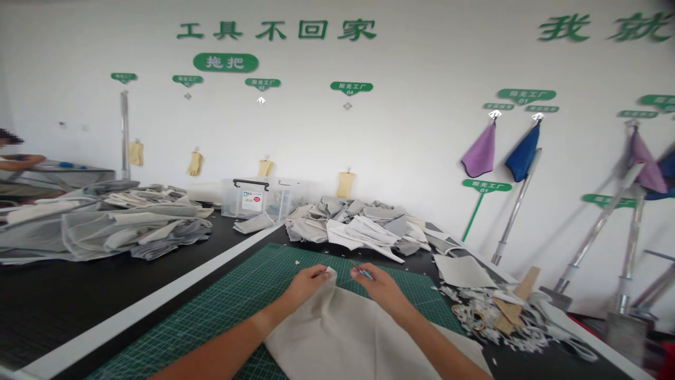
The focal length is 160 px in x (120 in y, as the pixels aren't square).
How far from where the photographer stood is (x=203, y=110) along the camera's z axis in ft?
5.100

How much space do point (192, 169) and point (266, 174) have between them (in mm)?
1016

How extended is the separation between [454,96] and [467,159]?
1.922 feet

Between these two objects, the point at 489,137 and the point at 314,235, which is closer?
the point at 314,235

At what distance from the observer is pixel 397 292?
331 millimetres

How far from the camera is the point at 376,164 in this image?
49.75 inches

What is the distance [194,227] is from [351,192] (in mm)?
1025

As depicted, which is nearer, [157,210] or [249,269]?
[249,269]

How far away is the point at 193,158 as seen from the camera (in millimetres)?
1815

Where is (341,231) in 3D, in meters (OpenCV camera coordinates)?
(0.034, 0.261, 0.741)

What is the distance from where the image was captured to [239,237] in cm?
80.2

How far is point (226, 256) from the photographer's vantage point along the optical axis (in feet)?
1.816

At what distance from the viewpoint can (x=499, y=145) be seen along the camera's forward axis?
1.119m

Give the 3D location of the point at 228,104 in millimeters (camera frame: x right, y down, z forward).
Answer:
(-959, -1012, 1471)

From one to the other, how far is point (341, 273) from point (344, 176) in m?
0.985

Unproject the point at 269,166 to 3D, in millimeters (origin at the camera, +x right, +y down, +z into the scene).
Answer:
(-603, -283, 1525)

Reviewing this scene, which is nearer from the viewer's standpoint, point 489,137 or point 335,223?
point 335,223

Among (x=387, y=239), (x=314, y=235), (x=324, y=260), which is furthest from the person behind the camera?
(x=387, y=239)

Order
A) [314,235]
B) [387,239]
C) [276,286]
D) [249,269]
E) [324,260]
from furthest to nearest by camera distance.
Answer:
[387,239] → [314,235] → [324,260] → [249,269] → [276,286]

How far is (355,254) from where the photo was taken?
66.6cm

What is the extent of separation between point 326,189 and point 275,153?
0.649 metres

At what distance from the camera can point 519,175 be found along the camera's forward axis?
1191 millimetres

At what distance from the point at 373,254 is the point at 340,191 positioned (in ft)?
2.589
